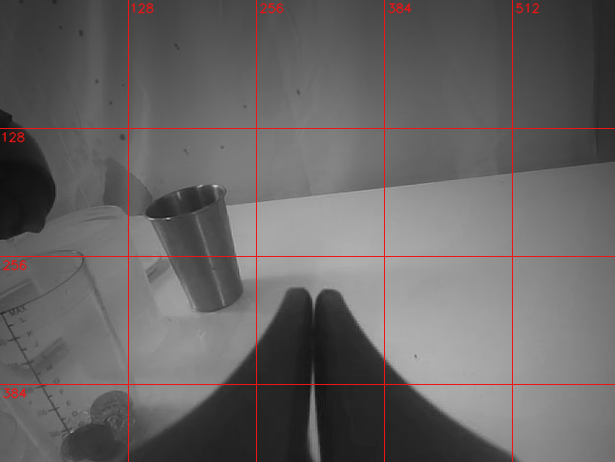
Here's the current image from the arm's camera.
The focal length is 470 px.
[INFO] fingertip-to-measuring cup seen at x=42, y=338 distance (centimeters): 25.1
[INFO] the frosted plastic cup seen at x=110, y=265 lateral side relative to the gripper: left
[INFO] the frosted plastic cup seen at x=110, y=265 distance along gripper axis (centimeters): 28.3
